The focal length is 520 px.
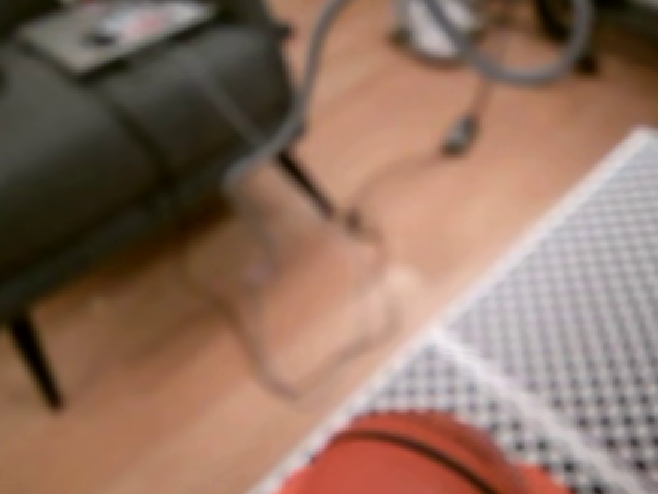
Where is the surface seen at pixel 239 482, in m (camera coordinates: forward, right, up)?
(0.756, -0.124, -0.331)

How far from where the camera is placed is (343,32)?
1.44 metres

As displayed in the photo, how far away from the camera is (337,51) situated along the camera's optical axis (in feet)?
4.53

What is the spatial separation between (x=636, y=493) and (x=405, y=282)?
2.220ft

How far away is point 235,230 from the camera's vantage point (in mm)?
1078

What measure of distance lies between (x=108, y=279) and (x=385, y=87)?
28.89 inches

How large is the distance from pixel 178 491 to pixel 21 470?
0.27 metres

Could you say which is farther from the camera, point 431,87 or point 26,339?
point 431,87

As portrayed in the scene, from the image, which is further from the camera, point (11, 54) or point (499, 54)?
point (499, 54)

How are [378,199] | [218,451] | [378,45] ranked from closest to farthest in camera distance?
[218,451], [378,199], [378,45]

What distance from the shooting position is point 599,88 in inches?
41.24

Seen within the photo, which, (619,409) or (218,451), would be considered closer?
(619,409)

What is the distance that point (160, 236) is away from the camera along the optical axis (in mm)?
1120

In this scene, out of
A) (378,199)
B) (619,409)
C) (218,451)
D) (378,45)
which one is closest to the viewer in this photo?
(619,409)

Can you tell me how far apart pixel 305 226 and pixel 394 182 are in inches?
7.72

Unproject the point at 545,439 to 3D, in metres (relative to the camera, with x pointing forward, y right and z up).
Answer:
(0.220, 0.094, -0.084)

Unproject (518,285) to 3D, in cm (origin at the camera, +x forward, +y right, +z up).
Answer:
(27.2, 10.2, -2.1)

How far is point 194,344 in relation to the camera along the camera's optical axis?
0.92 m

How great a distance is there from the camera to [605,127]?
3.197 ft

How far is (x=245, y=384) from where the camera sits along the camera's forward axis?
846mm

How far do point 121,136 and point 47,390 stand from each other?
0.46m

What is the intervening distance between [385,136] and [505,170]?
0.28 m

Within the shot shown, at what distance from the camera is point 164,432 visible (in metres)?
0.83
